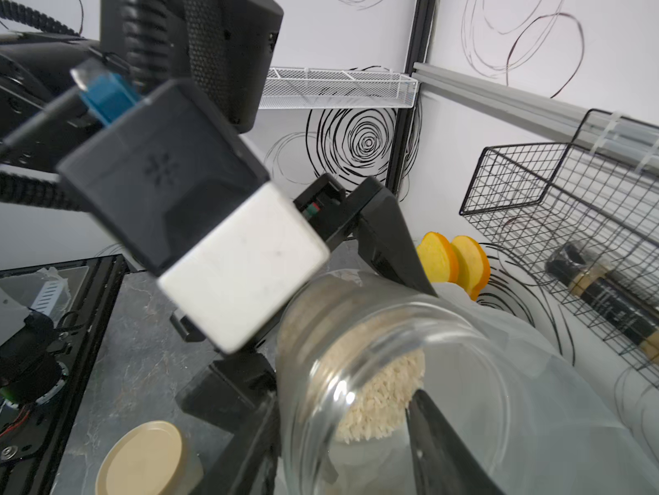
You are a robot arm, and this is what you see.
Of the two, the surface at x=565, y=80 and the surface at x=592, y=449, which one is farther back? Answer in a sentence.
Of the surface at x=565, y=80 and the surface at x=592, y=449, the more distant from the viewpoint is the surface at x=565, y=80.
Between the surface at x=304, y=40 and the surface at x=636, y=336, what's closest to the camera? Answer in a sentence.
Looking at the surface at x=304, y=40 and the surface at x=636, y=336, the camera sits closer to the surface at x=636, y=336.
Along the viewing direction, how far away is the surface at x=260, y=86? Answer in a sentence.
The surface at x=260, y=86 lies at roughly 0.169 meters from the camera.
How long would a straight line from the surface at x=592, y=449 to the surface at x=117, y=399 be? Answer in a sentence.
The estimated distance from the surface at x=117, y=399 to the surface at x=592, y=449 is 0.608 meters.
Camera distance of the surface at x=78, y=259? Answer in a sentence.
The camera's distance to the surface at x=78, y=259 comes out to 0.693 meters.
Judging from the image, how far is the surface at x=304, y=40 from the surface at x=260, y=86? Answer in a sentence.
The actual distance between the surface at x=304, y=40 and the surface at x=260, y=86 is close to 0.504 meters.
